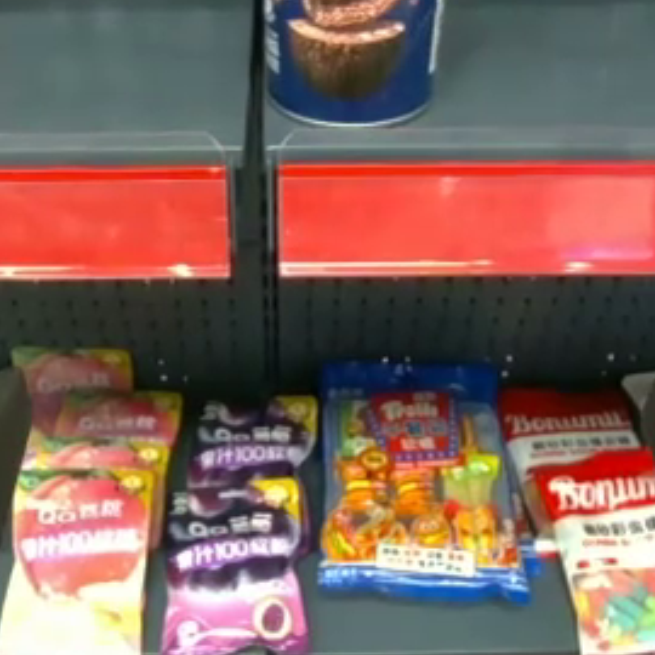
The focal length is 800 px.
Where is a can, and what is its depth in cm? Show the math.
Location: (350, 32)
Edge pixels: (268, 55), (435, 55)
Size in pixels = 435 − 268 = 167 px
True size ≈ 6.1 cm
Depth = focal length × true size ÷ size in pixels = 800 × 6.1 ÷ 167 = 29.2 cm
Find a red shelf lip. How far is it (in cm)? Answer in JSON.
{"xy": [433, 217], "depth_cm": 28.8}
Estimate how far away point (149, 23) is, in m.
0.369
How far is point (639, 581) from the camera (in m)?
0.612
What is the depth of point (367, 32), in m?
0.272
